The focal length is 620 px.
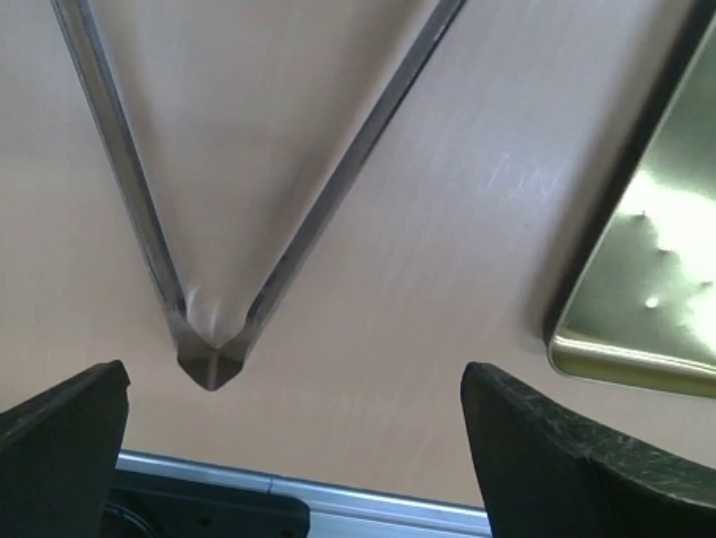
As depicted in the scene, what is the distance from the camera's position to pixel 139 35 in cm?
18.2

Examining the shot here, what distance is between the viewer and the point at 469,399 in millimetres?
152

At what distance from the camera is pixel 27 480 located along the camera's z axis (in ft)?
0.311

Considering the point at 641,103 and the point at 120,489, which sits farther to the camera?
the point at 120,489

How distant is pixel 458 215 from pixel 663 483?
0.149m

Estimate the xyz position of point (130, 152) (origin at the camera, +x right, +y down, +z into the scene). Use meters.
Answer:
(-0.074, -0.038, 0.199)

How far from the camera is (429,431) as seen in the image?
26.9 centimetres

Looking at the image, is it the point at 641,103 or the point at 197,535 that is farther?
the point at 197,535

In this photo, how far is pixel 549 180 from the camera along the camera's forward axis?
8.43 inches

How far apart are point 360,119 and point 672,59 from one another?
97 mm

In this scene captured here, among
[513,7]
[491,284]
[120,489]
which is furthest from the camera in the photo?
[120,489]

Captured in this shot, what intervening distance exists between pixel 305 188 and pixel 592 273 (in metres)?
0.111

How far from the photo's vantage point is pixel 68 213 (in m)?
0.207

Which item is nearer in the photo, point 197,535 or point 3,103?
point 3,103

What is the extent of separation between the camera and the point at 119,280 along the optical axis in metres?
0.221

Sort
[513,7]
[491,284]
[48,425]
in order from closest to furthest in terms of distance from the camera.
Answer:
[48,425], [513,7], [491,284]

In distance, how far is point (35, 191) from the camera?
20.3 centimetres

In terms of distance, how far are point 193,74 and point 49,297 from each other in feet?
0.331

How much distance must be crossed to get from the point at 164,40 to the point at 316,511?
0.219 m

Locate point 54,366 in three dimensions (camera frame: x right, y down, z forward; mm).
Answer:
(-122, 39, 238)

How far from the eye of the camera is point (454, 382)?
0.840 ft

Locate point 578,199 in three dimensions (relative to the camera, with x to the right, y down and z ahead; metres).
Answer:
(0.075, -0.024, 0.219)

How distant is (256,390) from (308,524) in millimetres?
85
